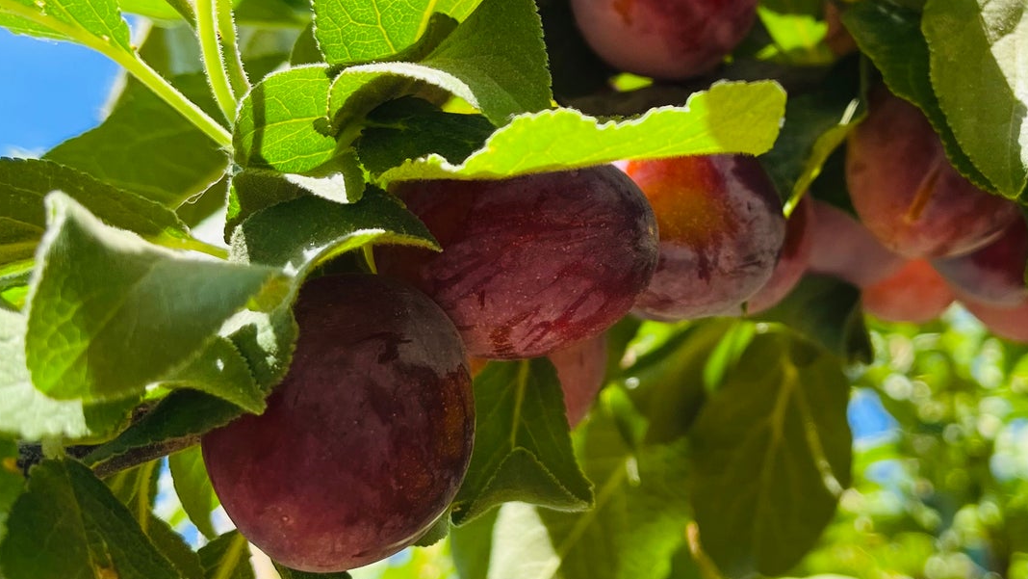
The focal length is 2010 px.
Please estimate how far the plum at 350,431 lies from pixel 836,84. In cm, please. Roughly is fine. Roughly 17 centimeters
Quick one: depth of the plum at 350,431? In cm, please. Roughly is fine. Roughly 29 centimeters
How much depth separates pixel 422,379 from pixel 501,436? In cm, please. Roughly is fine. Roughly 7 centimeters
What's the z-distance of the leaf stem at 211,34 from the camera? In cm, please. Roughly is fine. Roughly 33 centimeters
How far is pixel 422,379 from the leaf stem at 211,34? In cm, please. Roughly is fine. Roughly 8 centimeters
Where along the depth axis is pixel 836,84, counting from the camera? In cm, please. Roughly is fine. Roughly 43 centimeters
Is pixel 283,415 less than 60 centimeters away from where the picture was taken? Yes
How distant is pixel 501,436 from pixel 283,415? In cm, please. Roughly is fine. Roughly 8 centimeters
